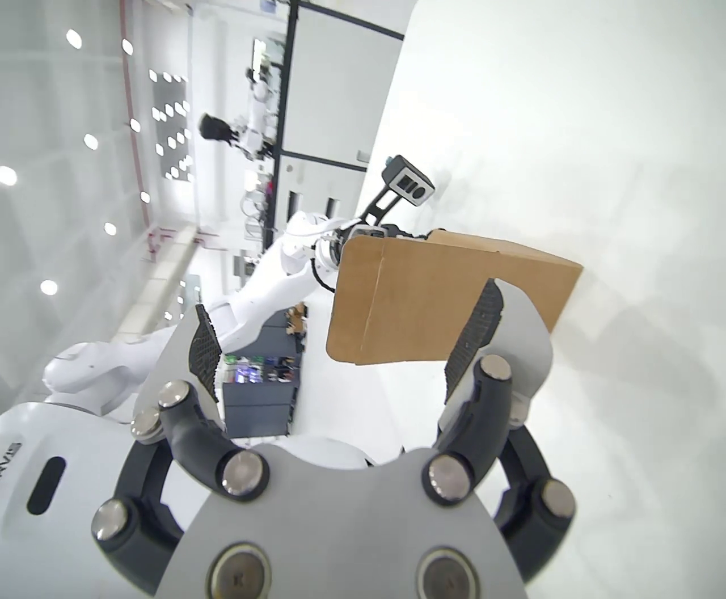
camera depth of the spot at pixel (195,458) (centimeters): 6.2
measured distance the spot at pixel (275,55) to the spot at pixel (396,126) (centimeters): 687.0
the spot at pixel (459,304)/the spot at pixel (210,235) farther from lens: spot at pixel (210,235)
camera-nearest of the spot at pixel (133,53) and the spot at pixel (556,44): spot at pixel (556,44)
